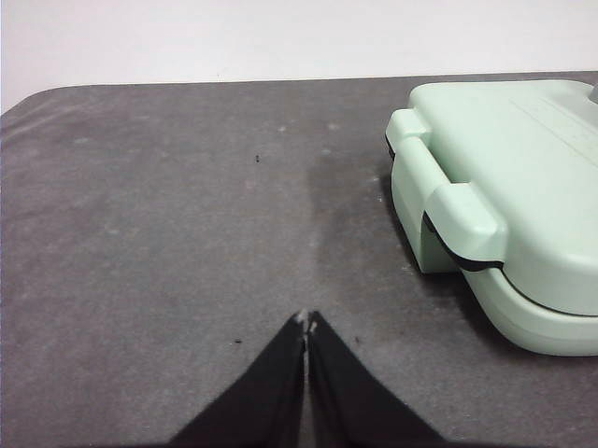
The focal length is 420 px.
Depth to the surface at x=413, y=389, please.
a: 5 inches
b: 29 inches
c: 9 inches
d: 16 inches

c

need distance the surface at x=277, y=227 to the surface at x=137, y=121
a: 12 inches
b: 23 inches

a

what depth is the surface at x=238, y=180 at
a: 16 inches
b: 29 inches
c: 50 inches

a

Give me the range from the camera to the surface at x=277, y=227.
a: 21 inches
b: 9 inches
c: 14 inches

c

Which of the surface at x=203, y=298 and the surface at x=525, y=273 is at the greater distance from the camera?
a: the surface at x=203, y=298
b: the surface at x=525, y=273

a

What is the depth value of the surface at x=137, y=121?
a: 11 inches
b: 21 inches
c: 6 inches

b

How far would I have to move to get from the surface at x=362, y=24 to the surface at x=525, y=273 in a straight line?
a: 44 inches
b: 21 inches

b

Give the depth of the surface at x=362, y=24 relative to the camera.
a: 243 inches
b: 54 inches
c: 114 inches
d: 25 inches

d

